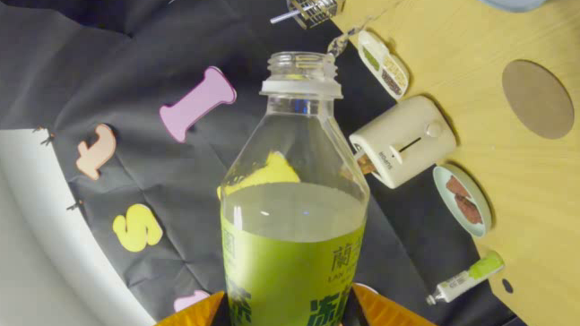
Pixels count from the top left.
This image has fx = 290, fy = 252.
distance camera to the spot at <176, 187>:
989 mm
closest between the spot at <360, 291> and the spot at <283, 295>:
the spot at <283, 295>
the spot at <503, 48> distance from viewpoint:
250 mm
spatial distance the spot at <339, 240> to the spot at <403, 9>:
494 mm
